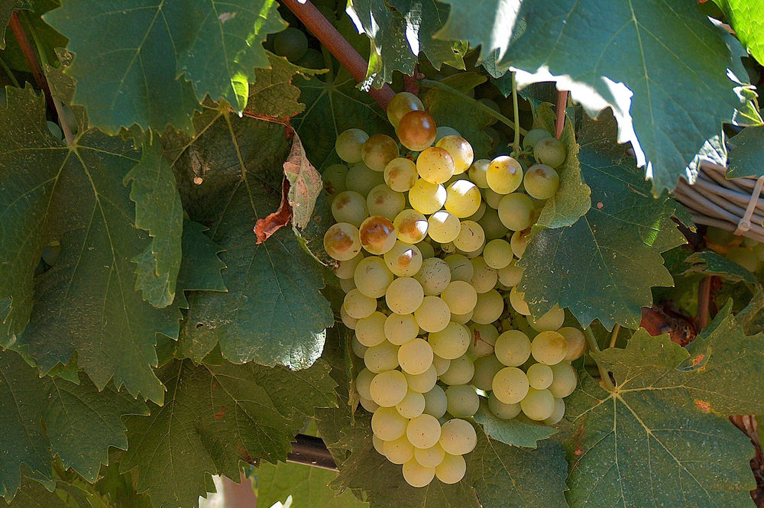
**Before I go further, how long is the ripening vermentino grape at pixel x=443, y=288, in inches? Answer in JSON.**
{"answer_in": 7.1}

**i need the depth for the grape stem at pixel x=474, y=102
I need it in inches. Answer in JSON.**
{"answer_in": 20.7}

**Guess how far the ripening vermentino grape at pixel x=443, y=288 is from the lens. I need it in inches. Answer in JSON.**
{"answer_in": 19.4}

**Tell me how far it is between the ripening vermentino grape at pixel x=443, y=288 and the grape stem at pixel x=474, y=102. I need it in inches. Answer in JSON.**
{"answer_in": 3.9}

**How far away does the green grape leaf at pixel x=252, y=270 sit from the point where this was shot, in inches? Answer in JSON.**
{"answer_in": 18.8}

**Planning a pinch grasp on the grape stem at pixel x=474, y=102: how wide is it, in inches? Answer in JSON.**
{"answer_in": 0.1}

